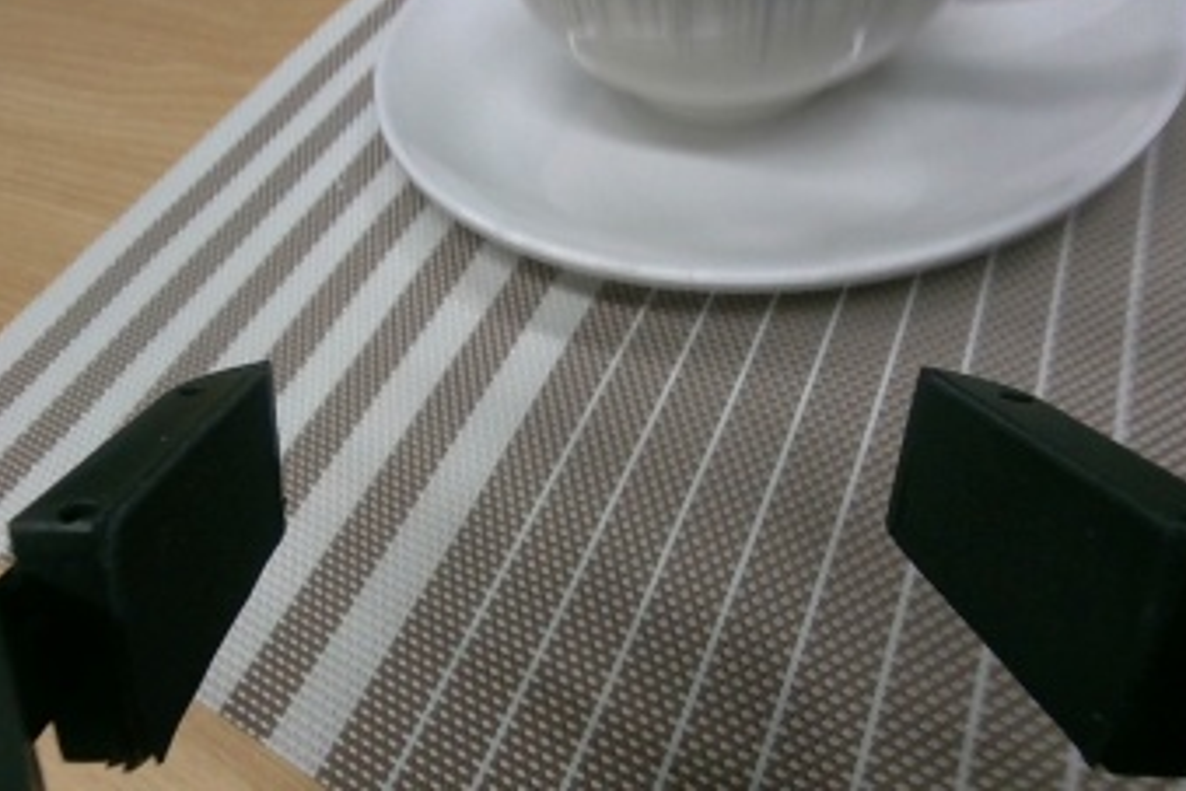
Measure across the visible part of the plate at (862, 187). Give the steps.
True size ≈ 17.4 cm
Opposite edges: (383, 120), (1166, 120)
Apparent size = 1166 - 383 = 783 px
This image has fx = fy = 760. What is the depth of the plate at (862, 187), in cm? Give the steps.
Depth = focal length * true size / apparent size = 760 * 17.4 / 783 = 16.9 cm
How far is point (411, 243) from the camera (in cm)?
19.9
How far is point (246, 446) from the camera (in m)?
0.086
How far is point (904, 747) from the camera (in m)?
0.112
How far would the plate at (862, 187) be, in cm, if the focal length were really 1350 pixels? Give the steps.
Depth = focal length * true size / apparent size = 1350 * 17.4 / 783 = 30.0 cm
